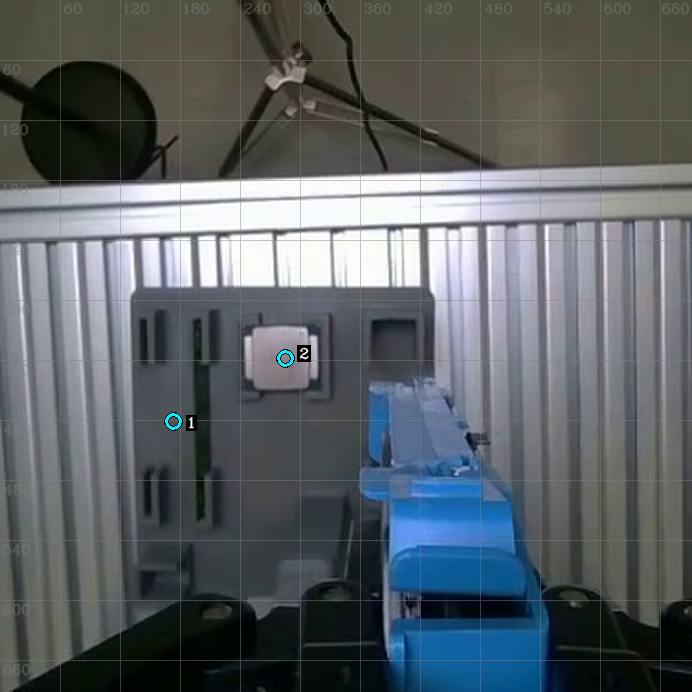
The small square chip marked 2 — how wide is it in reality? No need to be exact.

5 centimetres

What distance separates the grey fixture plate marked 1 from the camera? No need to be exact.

49 centimetres

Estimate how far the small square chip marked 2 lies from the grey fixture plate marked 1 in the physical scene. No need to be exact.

9 centimetres

